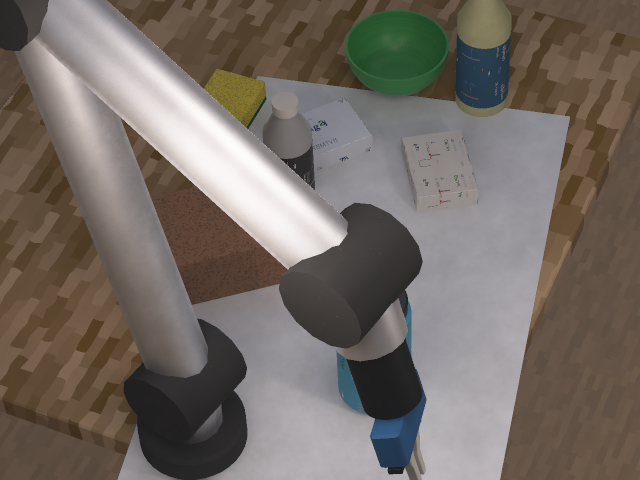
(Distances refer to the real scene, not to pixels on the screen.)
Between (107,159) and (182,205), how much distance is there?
425 mm

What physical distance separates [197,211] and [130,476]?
12.66 inches

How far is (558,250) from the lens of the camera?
2.218 metres

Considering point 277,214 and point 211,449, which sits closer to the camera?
point 277,214

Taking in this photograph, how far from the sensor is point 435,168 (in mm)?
2271

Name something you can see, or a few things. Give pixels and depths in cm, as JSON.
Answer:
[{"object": "box", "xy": [337, 133], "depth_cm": 231.5}]

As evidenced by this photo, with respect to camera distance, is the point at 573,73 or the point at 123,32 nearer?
the point at 123,32

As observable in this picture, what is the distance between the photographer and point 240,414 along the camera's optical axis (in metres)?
2.038

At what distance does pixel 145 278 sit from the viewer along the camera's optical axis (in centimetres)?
185.4

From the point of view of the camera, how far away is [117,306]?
7.179ft

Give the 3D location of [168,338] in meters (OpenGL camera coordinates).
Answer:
(-0.149, -0.097, -1.905)

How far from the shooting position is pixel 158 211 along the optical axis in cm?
218.1

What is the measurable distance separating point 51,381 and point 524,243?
1.836 feet

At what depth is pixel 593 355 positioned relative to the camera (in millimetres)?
3169

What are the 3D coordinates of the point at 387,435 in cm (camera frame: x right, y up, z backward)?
(6.1, -17.5, -173.8)

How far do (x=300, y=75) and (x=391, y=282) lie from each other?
796mm

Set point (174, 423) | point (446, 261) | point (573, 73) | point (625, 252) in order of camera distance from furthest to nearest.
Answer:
point (625, 252)
point (573, 73)
point (446, 261)
point (174, 423)

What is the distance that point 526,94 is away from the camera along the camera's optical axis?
238.6 cm
